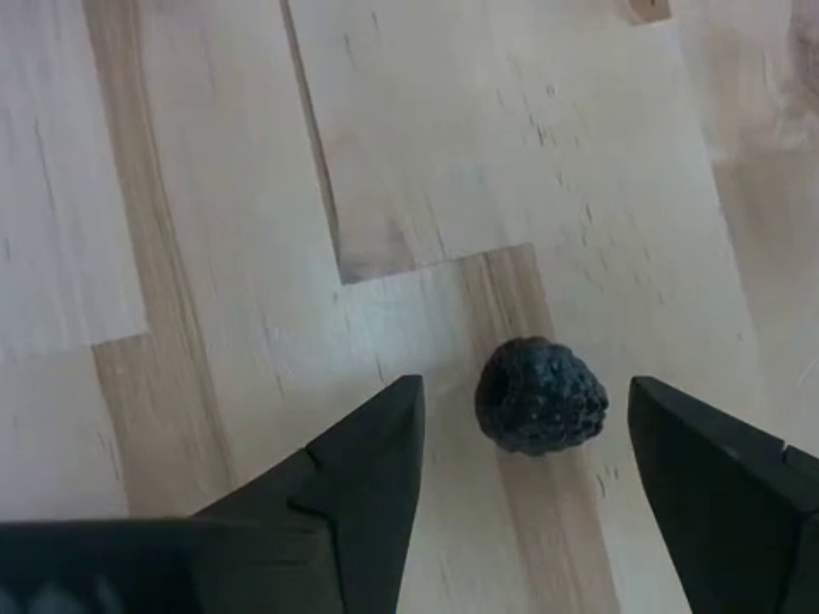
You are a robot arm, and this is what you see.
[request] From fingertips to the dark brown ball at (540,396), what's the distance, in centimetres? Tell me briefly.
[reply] Straight-line range from the fingertips to the dark brown ball at (540,396): 0.3 centimetres.
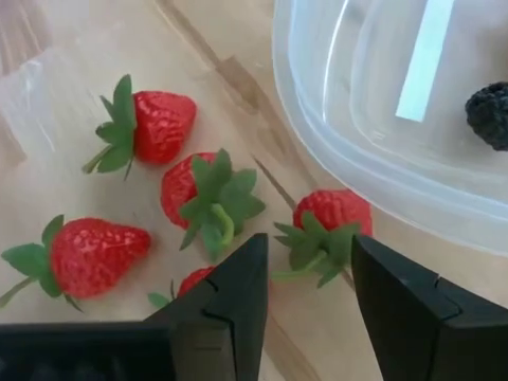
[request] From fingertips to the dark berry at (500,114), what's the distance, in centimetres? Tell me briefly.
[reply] Straight-line range from the fingertips to the dark berry at (500,114): 9.2 centimetres.
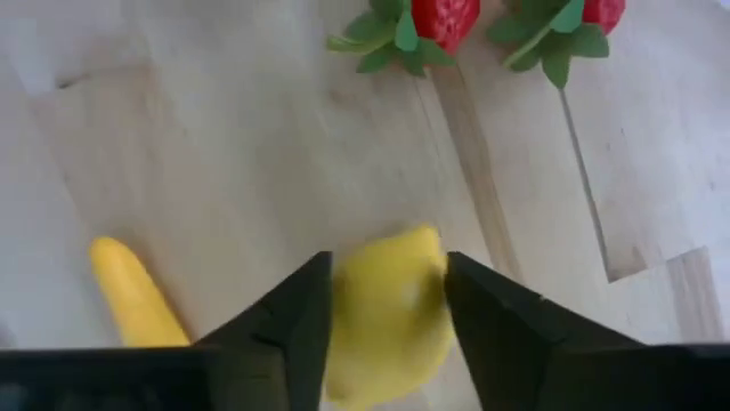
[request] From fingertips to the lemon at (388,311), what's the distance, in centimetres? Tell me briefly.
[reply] Straight-line range from the fingertips to the lemon at (388,311): 1.3 centimetres.
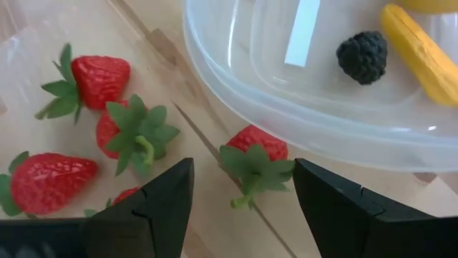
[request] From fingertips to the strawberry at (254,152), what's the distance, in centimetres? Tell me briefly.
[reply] Straight-line range from the fingertips to the strawberry at (254,152): 0.9 centimetres.
